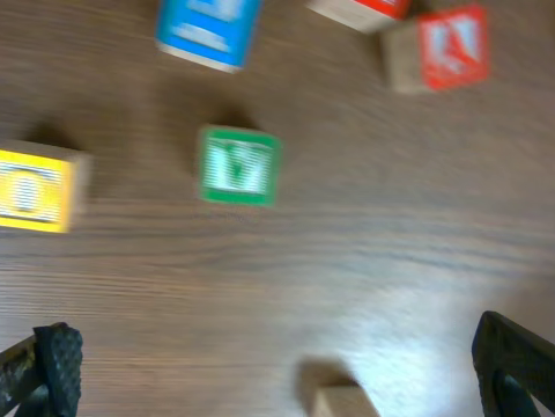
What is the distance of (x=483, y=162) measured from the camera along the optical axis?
220 mm

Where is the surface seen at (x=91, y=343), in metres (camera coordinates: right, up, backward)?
(-0.100, -0.072, -0.197)

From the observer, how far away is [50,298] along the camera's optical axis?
18.6cm

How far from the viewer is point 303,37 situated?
18.1cm

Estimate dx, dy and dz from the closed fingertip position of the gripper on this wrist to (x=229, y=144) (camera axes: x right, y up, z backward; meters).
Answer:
(-0.016, 0.061, -0.061)

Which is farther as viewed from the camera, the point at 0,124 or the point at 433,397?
the point at 433,397

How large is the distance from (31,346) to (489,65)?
23.5 cm

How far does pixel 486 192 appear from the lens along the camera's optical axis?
0.23 metres

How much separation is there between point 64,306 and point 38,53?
122mm

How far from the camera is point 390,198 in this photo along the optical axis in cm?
21.2

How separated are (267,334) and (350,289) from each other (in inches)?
2.18

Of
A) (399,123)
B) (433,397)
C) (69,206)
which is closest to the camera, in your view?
(69,206)

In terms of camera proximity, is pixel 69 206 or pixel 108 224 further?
pixel 108 224

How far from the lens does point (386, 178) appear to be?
0.21 m

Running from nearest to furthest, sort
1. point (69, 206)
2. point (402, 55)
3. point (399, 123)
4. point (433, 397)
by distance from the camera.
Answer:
1. point (69, 206)
2. point (402, 55)
3. point (399, 123)
4. point (433, 397)

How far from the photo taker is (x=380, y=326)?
0.766 ft

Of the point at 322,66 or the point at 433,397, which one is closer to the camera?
the point at 322,66

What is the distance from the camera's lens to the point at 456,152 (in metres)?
0.21

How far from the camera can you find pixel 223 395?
0.732 feet

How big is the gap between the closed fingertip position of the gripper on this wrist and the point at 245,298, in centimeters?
11.6

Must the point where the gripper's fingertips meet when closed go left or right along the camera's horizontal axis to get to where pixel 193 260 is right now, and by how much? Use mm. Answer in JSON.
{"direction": "left", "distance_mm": 40}

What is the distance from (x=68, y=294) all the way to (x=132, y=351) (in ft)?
0.15

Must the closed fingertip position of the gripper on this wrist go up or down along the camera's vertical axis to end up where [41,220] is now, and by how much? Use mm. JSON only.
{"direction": "up", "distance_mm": 29}

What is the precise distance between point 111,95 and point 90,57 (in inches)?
0.71

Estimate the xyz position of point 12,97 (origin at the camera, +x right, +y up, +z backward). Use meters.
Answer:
(-0.117, 0.049, -0.161)

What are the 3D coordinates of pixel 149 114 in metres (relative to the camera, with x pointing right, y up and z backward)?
(-0.060, 0.044, -0.175)

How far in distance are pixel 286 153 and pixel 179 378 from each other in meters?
0.14
